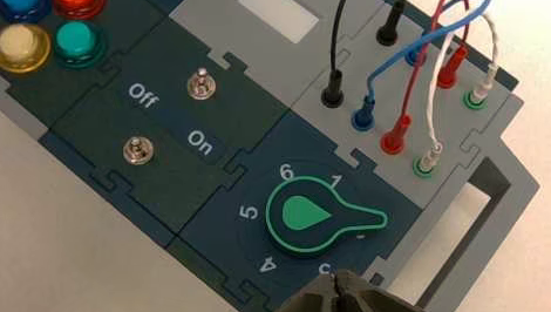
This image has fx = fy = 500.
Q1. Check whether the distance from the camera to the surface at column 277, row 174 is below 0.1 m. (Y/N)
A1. N

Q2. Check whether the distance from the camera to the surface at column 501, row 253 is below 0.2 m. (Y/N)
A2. N

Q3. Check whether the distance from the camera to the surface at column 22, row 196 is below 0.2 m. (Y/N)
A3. N

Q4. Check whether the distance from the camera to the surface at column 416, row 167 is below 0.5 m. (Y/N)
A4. Y

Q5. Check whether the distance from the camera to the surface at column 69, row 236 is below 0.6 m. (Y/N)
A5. Y

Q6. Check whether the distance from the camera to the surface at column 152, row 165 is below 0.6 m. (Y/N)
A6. Y

